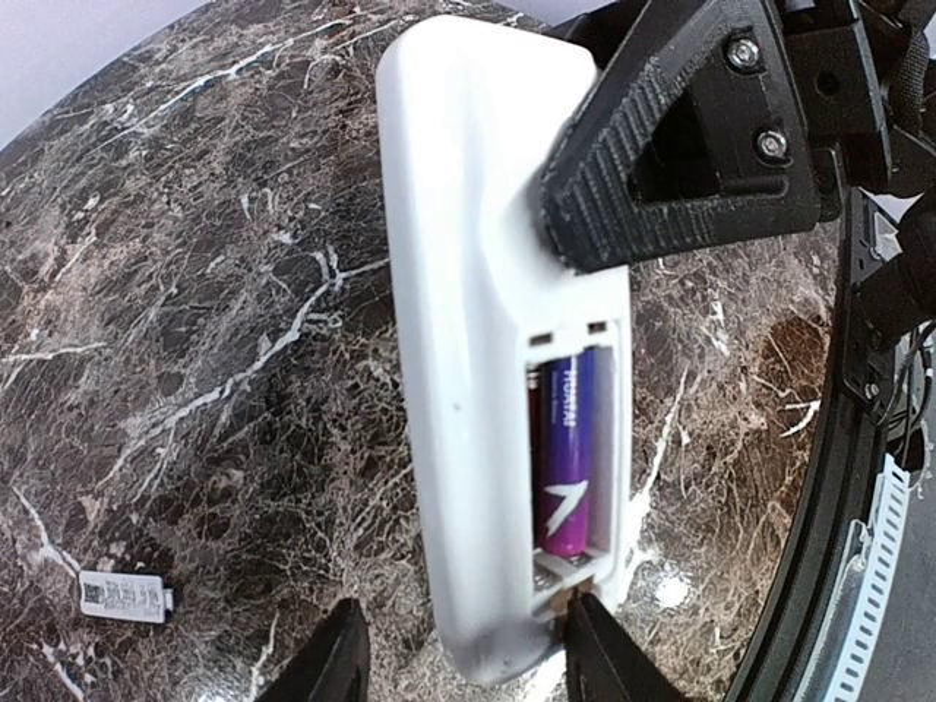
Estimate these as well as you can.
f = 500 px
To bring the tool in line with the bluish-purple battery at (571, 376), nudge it right.
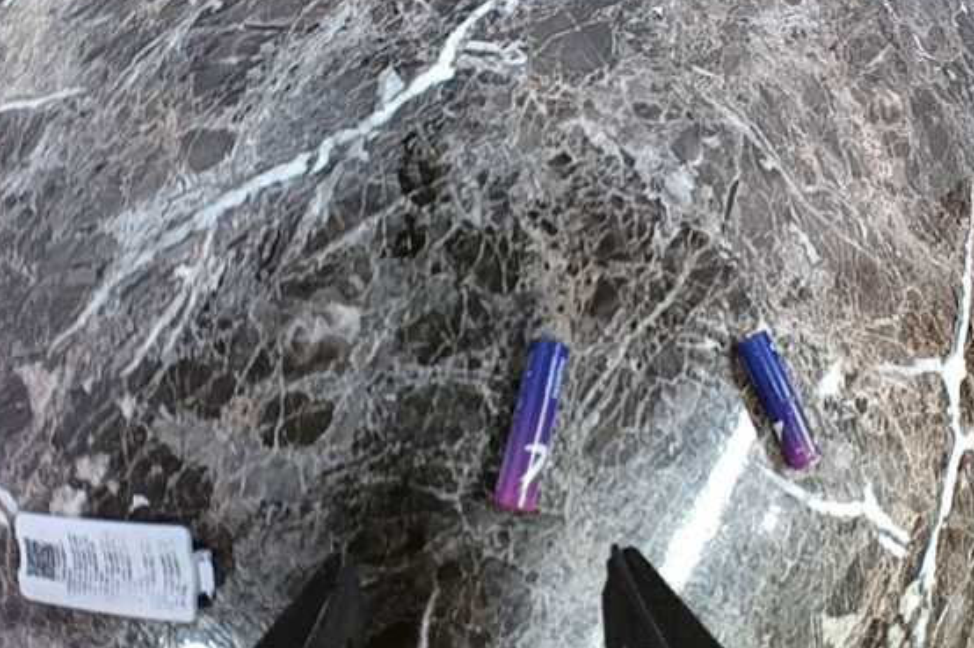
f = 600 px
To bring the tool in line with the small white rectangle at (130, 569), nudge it left.
